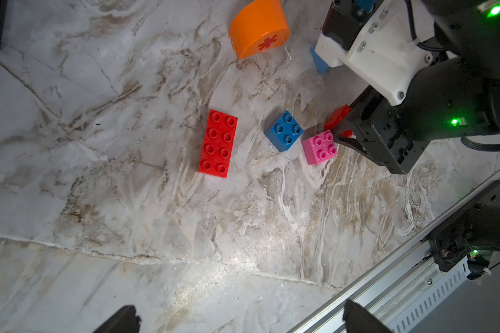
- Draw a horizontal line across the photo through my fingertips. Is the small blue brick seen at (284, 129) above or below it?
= above
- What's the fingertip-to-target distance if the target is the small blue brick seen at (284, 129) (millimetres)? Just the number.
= 202
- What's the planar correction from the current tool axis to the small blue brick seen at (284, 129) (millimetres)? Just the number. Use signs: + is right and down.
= (51, -37)
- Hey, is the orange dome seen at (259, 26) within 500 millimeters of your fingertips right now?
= yes
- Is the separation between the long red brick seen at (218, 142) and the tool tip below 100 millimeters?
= no
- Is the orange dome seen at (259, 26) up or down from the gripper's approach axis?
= up
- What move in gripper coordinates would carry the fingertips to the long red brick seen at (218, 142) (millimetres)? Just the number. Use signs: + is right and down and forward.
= (-24, -30, 165)
